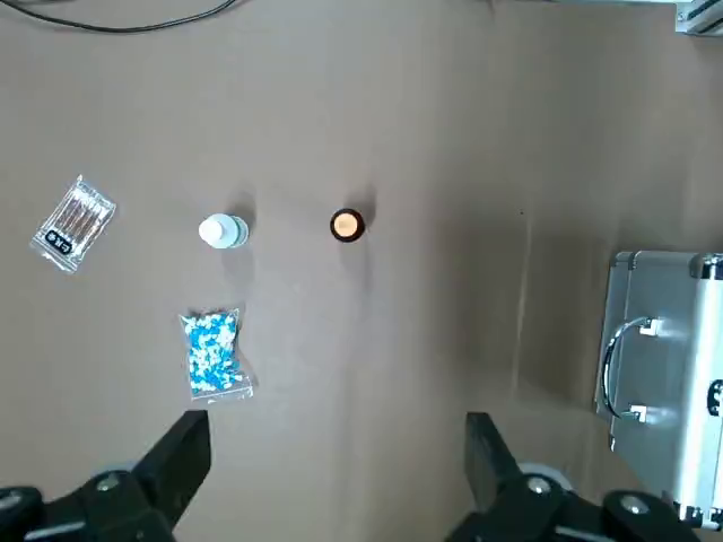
How far into the scene is the surface at (670, 386), counting from the camera in cm? Return JSON.
=> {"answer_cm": 43}
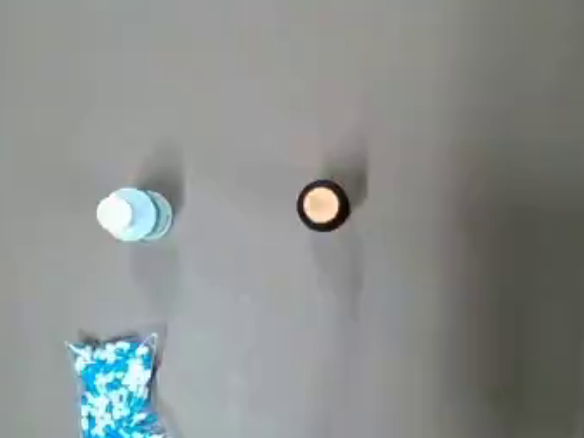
How far into the scene is the surface at (305, 203), counting from the camera in cm? Return JSON.
=> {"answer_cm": 56}
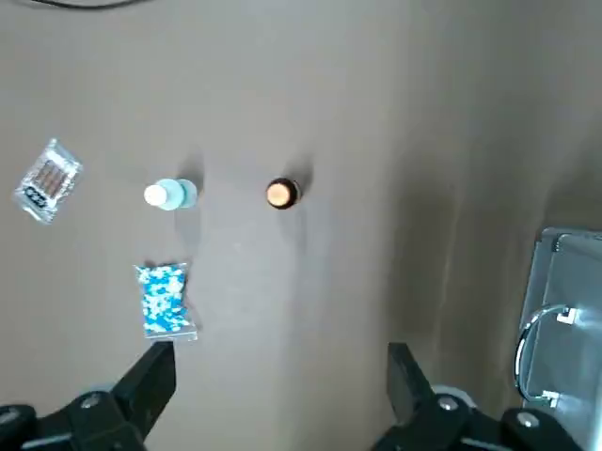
How far into the scene is the surface at (437, 330), counting from the camera in cm? Return JSON.
=> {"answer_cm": 59}
